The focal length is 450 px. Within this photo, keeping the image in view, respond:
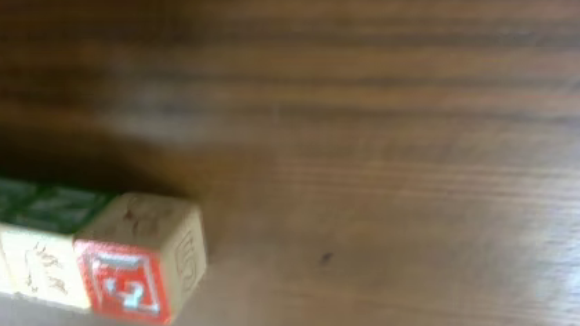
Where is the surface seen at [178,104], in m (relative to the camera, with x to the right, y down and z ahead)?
(-0.034, -0.018, 0.138)

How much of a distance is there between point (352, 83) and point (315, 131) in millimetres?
18

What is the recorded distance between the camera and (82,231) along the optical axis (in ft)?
0.448

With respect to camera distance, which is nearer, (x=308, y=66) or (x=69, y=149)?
(x=308, y=66)

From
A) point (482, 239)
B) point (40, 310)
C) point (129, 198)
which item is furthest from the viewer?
point (40, 310)

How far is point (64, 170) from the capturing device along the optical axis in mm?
161

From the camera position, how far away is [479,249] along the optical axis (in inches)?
5.35

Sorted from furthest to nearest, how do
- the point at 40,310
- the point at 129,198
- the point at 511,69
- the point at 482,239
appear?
the point at 40,310, the point at 129,198, the point at 482,239, the point at 511,69

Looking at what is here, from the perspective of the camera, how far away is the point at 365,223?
0.464 feet

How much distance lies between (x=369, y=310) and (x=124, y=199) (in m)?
0.094

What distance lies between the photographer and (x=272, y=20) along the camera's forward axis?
12.1cm

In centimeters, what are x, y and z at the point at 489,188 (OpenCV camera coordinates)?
(5.5, 0.7, 12.7)

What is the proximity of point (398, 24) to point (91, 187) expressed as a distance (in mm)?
118

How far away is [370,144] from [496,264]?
0.054 m

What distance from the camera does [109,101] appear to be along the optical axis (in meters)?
0.144

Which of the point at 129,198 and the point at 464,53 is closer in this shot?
the point at 464,53

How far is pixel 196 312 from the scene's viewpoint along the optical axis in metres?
0.177

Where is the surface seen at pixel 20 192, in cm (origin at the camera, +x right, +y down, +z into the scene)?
(-9.9, 1.1, 15.8)

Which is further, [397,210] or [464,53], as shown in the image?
[397,210]

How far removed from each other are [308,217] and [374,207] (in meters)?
0.021

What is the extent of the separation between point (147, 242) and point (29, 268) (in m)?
0.045

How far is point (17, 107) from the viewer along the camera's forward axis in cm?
15.3

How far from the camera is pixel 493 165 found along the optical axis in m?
0.124
